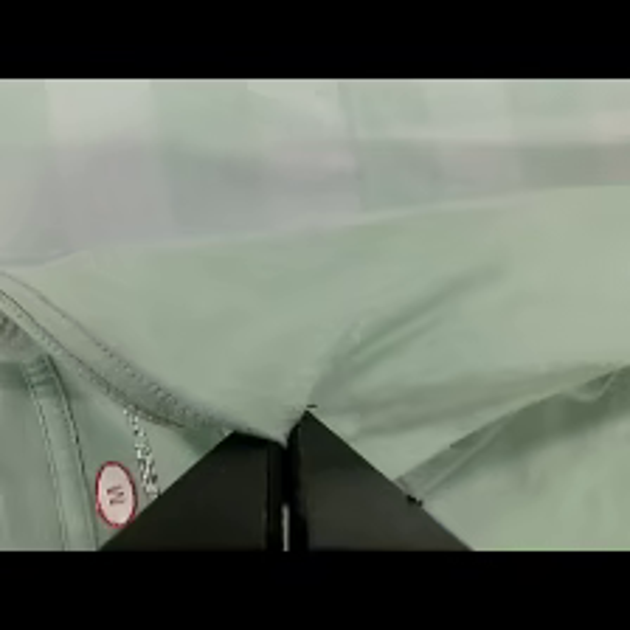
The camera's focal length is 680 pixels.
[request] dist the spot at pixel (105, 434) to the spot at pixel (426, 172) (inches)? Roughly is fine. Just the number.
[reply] 7
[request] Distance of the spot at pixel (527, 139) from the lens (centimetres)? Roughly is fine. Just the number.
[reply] 31
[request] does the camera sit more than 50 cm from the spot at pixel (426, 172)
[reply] no
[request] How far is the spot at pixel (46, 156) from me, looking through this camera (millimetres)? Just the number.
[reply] 256
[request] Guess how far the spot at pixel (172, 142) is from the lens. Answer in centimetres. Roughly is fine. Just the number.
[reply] 27
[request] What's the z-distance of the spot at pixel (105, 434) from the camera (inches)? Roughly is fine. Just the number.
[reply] 10
